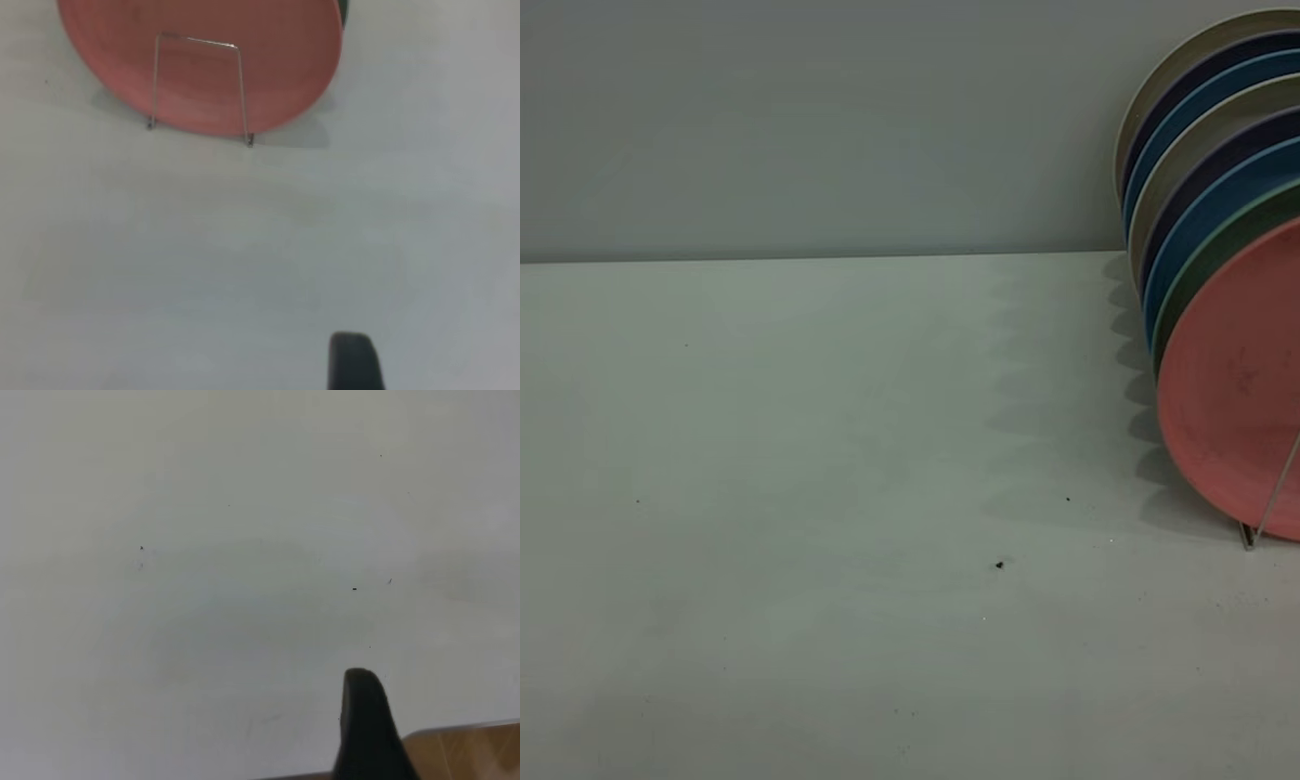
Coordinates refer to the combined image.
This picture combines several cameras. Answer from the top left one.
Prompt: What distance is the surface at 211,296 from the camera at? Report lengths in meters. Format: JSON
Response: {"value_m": 0.455}

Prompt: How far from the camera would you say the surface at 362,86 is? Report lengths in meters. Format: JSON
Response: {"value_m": 0.577}

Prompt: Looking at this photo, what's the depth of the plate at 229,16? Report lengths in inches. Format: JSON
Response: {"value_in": 19.1}

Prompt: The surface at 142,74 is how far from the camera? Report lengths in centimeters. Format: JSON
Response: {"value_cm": 53.4}

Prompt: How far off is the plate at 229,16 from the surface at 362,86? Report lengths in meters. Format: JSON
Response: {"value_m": 0.152}

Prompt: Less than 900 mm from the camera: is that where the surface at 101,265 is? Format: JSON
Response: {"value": true}

